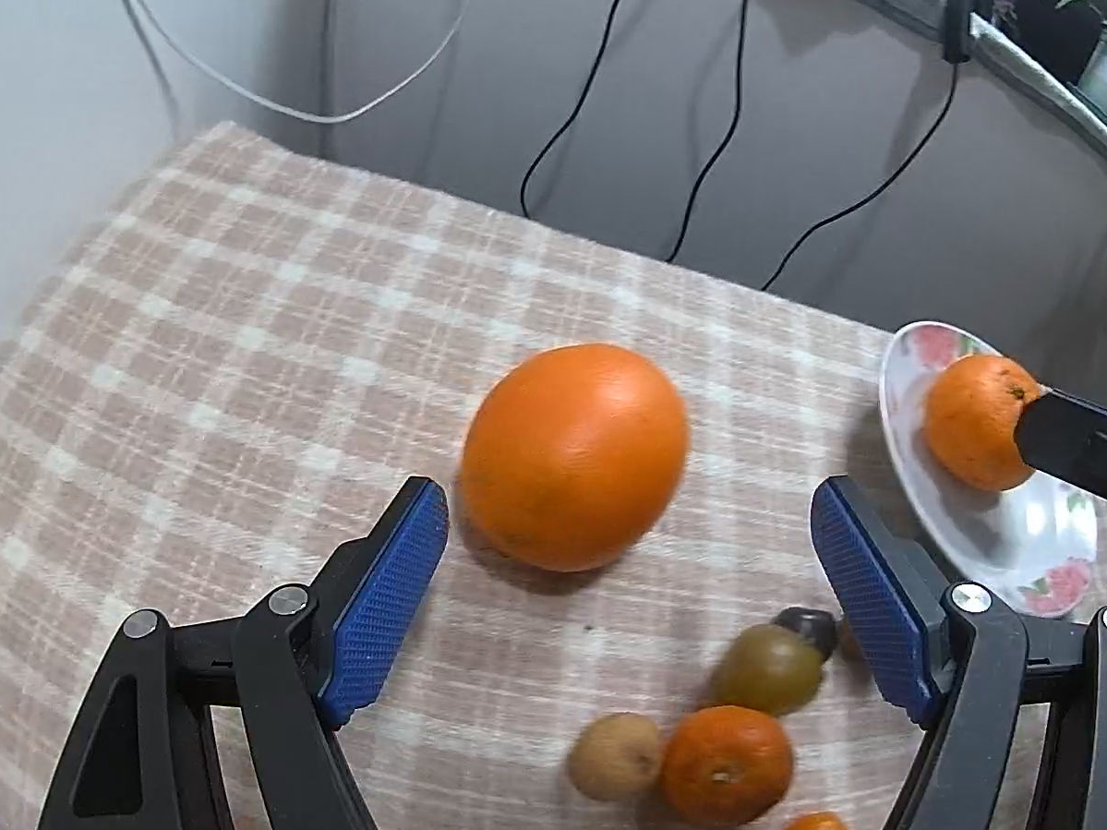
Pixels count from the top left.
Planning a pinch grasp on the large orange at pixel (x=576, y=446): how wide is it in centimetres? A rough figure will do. about 6 cm
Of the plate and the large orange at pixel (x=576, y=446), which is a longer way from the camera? the plate
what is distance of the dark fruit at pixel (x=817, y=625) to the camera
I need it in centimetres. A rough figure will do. about 17 cm
